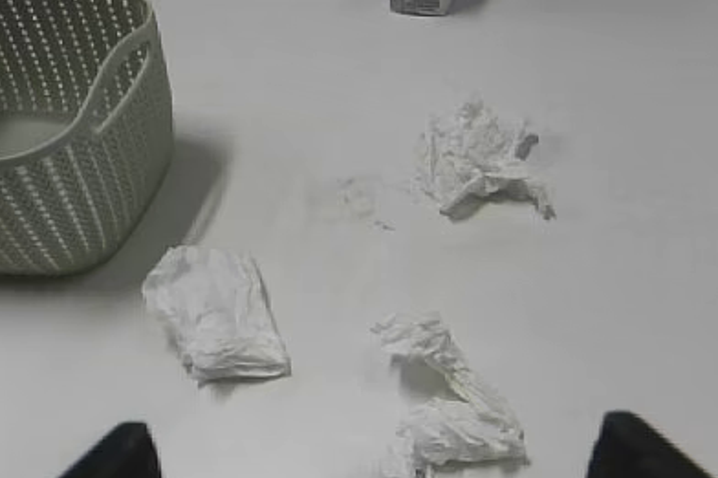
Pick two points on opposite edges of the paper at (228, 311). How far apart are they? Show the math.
Actual span ≈ 4.9 cm
Opposite edges: (167, 333), (266, 298)
Span in the image = √((266 - 167)² + (333 - 298)²) = 105 px
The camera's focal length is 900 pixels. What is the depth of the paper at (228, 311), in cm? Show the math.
Depth = focal length × actual span / span in the image = 900 × 4.9 / 105 = 42.0 cm
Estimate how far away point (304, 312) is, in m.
0.435
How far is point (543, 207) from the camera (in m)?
0.461
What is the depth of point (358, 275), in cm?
44.8
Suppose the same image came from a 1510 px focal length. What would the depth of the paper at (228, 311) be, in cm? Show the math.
Depth = focal length × actual span / span in the image = 1510 × 4.9 / 105 = 70.5 cm
